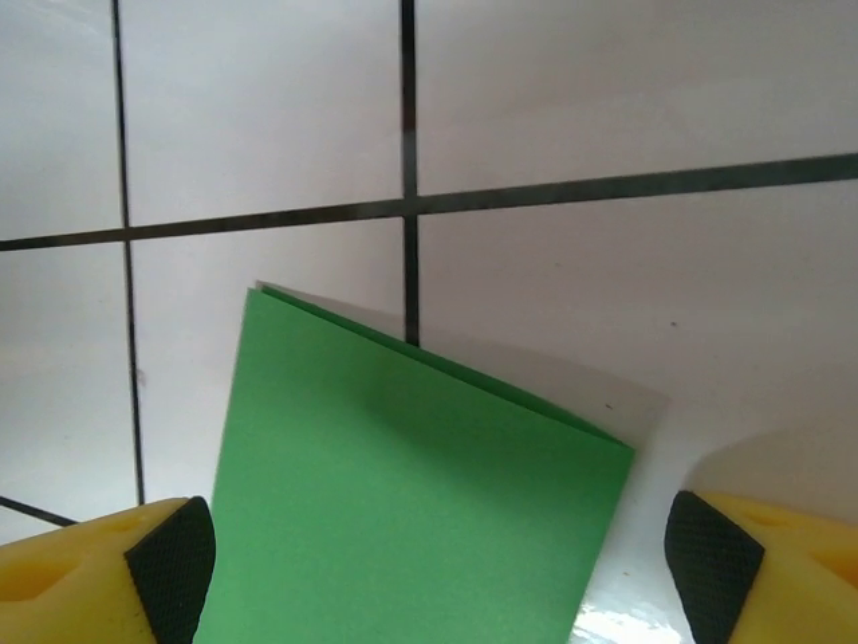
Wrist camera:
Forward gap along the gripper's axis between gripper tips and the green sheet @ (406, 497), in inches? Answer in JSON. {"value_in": 0.9}
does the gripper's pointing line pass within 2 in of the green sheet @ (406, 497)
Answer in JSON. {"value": true}
